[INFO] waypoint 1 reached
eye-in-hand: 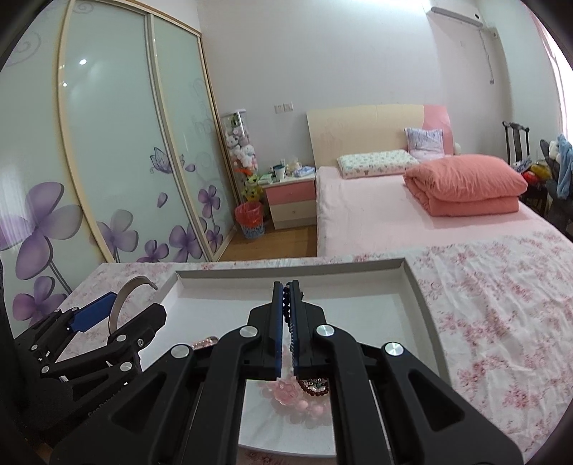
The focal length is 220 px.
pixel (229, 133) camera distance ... 191 cm
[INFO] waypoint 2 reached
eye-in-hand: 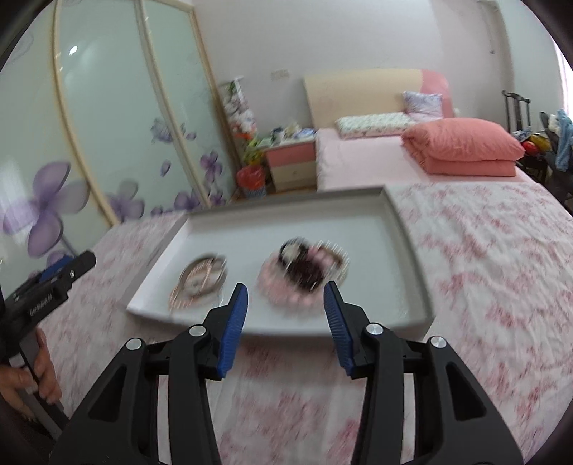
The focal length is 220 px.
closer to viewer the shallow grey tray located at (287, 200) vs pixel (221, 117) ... The shallow grey tray located at (287, 200)
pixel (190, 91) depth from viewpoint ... 149 cm
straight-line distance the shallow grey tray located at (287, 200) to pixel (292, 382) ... 24 cm
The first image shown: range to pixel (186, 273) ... 31 cm
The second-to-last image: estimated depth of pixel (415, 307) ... 19 cm
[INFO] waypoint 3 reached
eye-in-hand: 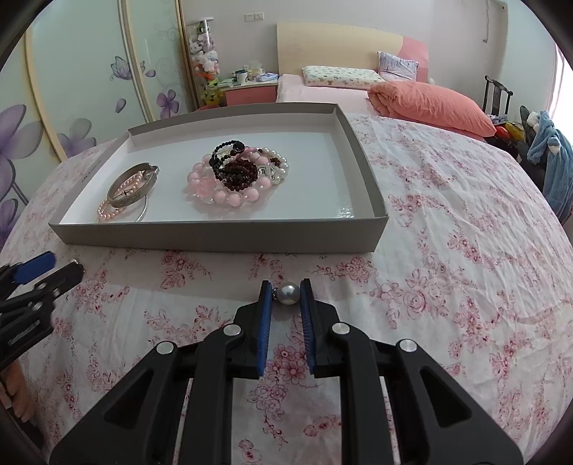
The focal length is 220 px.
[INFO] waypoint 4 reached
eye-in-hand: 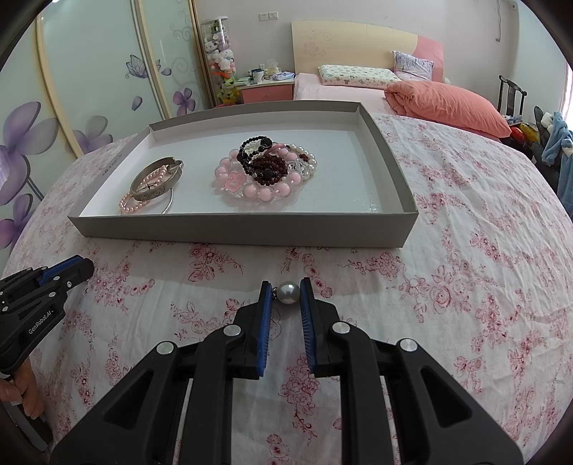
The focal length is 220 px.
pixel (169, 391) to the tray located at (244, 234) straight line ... 11 cm
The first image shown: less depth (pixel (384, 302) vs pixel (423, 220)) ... Pixel (384, 302)
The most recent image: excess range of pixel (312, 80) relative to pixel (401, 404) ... 143 cm
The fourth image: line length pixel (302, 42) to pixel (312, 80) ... 47 cm
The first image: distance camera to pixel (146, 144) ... 111 cm
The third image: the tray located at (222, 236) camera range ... 13 cm
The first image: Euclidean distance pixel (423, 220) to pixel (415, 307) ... 93 cm
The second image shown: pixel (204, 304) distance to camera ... 23 cm
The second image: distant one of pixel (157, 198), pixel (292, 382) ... Pixel (157, 198)
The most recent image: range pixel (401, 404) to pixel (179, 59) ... 211 cm
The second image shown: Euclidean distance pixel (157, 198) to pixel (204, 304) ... 125 cm
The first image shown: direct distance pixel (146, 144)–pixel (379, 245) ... 143 cm
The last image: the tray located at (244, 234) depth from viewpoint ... 14 cm
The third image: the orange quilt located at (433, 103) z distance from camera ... 78 cm
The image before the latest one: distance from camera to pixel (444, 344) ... 10 cm
